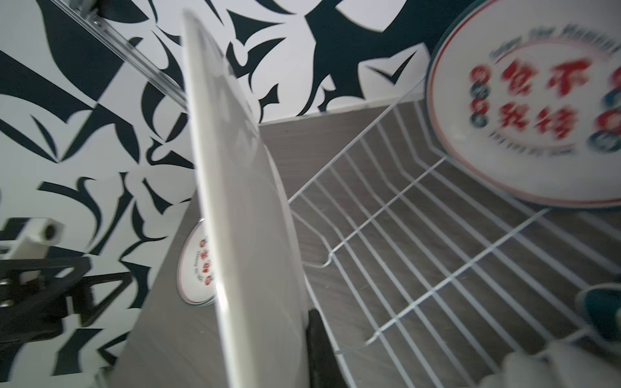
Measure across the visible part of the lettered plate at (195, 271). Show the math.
Physical span: about 16.5 cm
Edge pixels: (189, 235), (198, 305)
Span in the image = sqrt((198 - 189)^2 + (305 - 235)^2) = 71 px
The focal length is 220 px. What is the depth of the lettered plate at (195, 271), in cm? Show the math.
Distance = focal length * physical span / span in the image = 220 * 16.5 / 71 = 51.1 cm
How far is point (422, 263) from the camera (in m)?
0.28
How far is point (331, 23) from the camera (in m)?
0.36
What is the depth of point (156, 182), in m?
0.67
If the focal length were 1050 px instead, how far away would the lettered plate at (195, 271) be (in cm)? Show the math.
Distance = focal length * physical span / span in the image = 1050 * 16.5 / 71 = 244.0 cm
